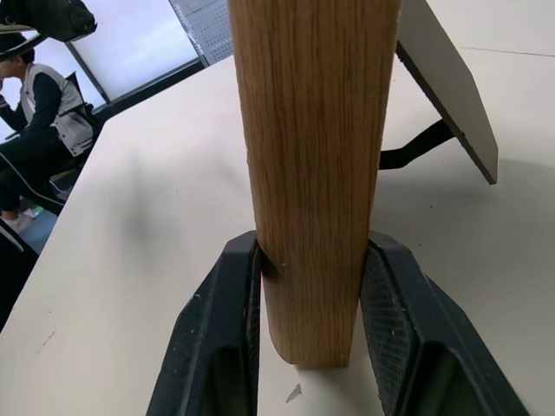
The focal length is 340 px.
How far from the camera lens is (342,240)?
3.08 inches

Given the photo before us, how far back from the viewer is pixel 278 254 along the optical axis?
0.083m

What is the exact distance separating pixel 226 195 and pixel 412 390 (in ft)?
0.616

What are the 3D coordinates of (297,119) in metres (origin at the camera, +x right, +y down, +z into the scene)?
(0.004, -0.017, 0.065)

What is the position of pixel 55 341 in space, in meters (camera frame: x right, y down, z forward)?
(-0.124, 0.075, 0.188)

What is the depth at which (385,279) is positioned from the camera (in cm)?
7.1

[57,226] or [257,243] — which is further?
[57,226]

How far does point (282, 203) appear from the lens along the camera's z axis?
0.244 feet

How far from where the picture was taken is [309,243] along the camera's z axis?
0.260 feet

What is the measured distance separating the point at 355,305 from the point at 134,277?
154 millimetres

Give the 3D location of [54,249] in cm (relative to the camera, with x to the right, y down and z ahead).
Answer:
(-18.6, 3.4, 28.1)

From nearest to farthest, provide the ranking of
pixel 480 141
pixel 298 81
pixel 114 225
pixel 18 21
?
pixel 298 81 < pixel 480 141 < pixel 18 21 < pixel 114 225

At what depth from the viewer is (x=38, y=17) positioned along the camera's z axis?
181mm

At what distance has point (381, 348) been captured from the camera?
0.240 feet

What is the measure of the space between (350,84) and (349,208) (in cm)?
2.6

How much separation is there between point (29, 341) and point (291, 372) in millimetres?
170

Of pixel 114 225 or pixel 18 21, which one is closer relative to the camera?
pixel 18 21

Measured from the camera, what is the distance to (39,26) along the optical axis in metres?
0.184

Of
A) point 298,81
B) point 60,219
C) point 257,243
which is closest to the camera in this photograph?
point 298,81

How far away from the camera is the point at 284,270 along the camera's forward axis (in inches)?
3.38

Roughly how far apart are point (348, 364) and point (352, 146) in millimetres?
81

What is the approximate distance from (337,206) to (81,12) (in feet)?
0.575

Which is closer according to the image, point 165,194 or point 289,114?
point 289,114
